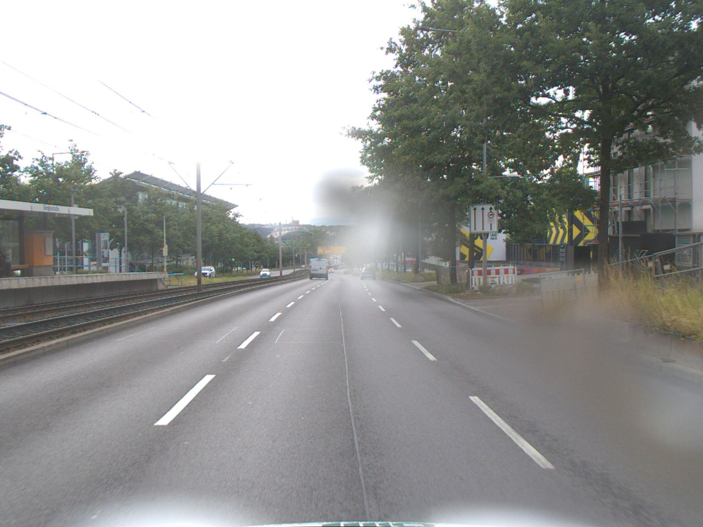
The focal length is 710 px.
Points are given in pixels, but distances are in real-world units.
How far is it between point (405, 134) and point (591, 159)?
21565mm

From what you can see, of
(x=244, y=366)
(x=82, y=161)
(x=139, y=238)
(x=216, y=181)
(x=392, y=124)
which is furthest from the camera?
(x=139, y=238)

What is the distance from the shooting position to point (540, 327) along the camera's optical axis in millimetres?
17252

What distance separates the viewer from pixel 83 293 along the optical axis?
111ft

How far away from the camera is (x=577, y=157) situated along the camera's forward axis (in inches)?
794

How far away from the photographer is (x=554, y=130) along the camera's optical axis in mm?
20244

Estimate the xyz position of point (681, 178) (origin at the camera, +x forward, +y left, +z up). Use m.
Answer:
(35.02, -16.16, 3.98)

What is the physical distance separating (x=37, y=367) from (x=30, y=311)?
16.7m

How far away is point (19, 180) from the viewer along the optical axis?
5679 cm

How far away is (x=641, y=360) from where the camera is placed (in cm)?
1148

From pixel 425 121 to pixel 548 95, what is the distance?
16564mm

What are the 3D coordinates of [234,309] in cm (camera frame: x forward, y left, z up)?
(2231, 368, -138)

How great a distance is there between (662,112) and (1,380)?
48.4 ft

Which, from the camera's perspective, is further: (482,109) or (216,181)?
(216,181)

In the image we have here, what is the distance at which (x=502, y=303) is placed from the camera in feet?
85.2

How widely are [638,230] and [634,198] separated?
578 cm

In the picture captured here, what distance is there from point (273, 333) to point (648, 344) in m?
7.30

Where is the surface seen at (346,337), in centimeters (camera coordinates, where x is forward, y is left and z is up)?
(1442, 10, -143)

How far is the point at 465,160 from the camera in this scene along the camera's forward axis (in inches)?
1557

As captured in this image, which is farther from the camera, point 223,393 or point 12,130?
point 12,130

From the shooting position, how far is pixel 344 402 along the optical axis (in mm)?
7784

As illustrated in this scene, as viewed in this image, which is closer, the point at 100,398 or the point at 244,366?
the point at 100,398

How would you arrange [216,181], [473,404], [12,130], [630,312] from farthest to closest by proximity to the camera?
[12,130]
[216,181]
[630,312]
[473,404]
